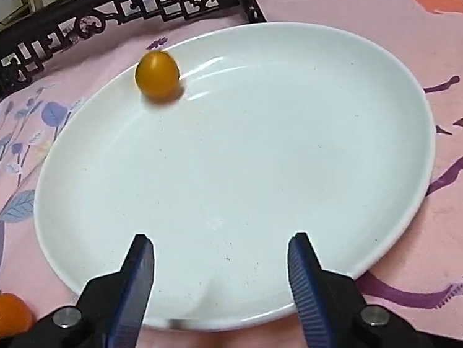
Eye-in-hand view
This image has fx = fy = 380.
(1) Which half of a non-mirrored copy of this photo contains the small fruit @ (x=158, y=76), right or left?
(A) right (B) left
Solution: B
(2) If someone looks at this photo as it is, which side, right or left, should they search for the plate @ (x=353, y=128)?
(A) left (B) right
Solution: B
